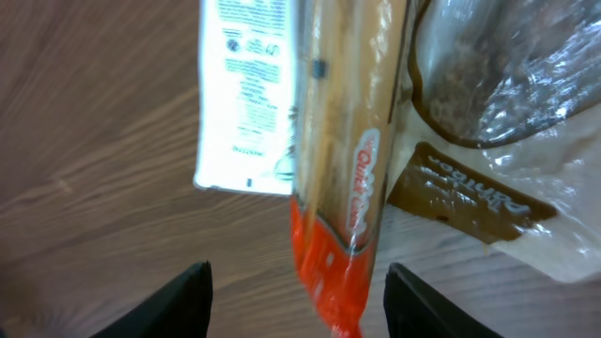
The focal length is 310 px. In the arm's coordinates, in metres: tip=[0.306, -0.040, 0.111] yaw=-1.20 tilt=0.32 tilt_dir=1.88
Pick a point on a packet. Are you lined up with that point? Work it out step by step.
Packet: at (353, 54)
Where the gripper would land: (337, 193)
Offset right in the picture ≈ 0.003 m
Offset up in the picture ≈ 0.063 m
Picture right, in the arm's axes = (cos(yaw), sin(yaw)) = (cos(-1.20), sin(-1.20)) = (0.362, -0.932)
Picture up, in the arm's axes = (-sin(yaw), cos(yaw)) = (0.932, 0.362)
Move = offset right × picture right + offset up × picture up = 0.003 × (0.362, -0.932) + 0.063 × (0.932, 0.362) = (0.060, 0.020) m
New position = tip + move = (0.306, -0.040) + (0.060, 0.020) = (0.366, -0.020) m
Length of the move = √(0.060² + 0.020²) = 0.063 m
Lined up (within 0.02 m)? 0.063 ≥ 0.02, so no
